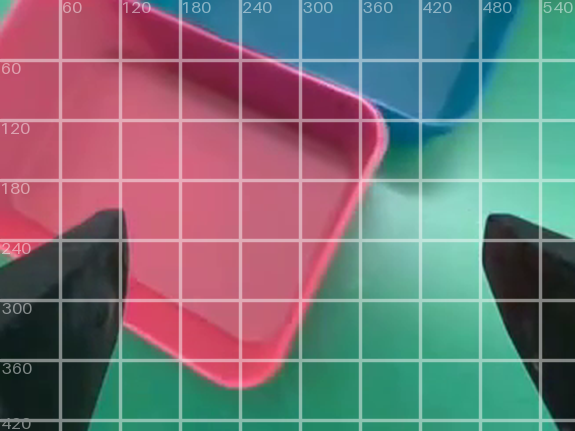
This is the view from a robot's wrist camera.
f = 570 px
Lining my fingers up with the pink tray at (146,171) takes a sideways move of 7 centimeters to the left.
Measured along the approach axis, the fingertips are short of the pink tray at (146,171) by 18 centimeters.
